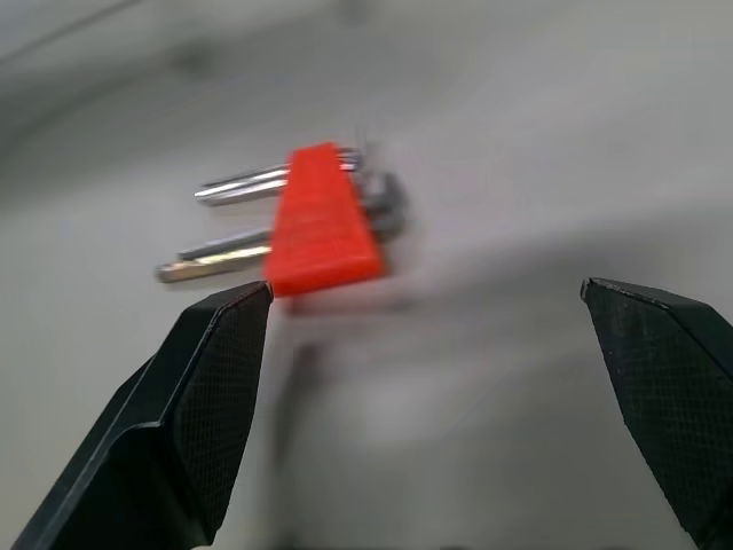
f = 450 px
**Can you tell if the point at (417, 217) is more than 0.081 meters away from the camera? Reply YES or NO.**
YES

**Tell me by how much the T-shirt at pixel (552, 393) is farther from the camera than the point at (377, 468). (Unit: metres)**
I can't spot any T-shirt.

**Of the point at (170, 270) and the point at (183, 348), which sits deeper in the scene?**
The point at (170, 270)

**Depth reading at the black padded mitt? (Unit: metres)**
I don't see a black padded mitt.

**Say whether the holder is located less than 0.05 meters from the camera that shot this. Reply YES or NO.**
NO

